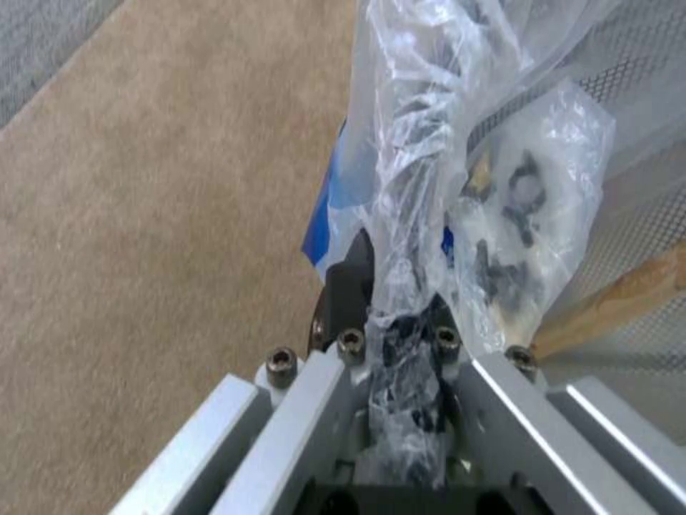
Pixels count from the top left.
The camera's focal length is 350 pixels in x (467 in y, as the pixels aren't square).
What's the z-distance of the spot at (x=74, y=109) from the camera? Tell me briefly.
About 45.4 cm.

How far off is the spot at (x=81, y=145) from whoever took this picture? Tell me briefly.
It's 43.5 cm away.

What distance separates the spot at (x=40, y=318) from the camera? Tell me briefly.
35.3 cm or so.

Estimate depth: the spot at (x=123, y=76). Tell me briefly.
It's roughly 48.6 cm from the lens.

